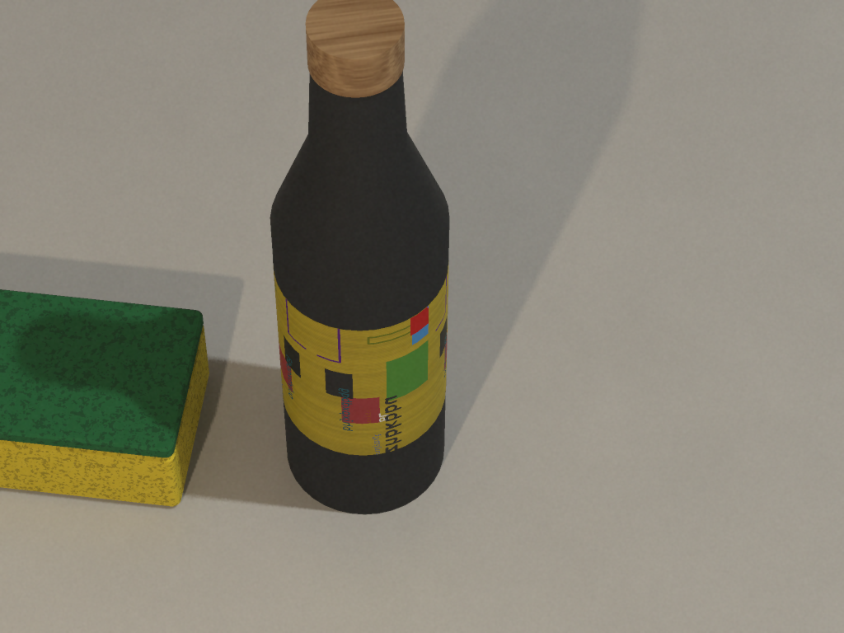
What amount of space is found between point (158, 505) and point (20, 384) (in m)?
0.069

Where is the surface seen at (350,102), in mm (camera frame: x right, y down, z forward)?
(-22, -65, 726)

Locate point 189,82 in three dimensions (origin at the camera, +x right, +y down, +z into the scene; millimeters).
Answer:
(-99, -100, 1015)

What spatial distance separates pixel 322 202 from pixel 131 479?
166 mm

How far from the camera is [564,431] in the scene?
0.908m

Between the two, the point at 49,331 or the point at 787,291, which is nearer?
the point at 49,331

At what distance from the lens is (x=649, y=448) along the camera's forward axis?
90.3 centimetres

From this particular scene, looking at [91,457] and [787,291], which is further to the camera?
[787,291]

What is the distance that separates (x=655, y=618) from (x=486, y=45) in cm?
28.9

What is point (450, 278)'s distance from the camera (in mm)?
952

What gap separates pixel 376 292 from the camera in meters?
0.777

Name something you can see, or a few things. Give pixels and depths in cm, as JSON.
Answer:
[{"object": "bottle", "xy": [361, 274], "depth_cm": 77.2}]

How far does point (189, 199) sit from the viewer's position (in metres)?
0.976

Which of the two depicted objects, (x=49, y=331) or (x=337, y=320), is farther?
(x=49, y=331)

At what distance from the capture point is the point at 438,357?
0.833m

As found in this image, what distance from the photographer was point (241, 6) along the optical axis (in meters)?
1.042

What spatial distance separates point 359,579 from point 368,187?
0.179 metres

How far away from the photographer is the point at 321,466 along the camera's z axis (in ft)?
2.841
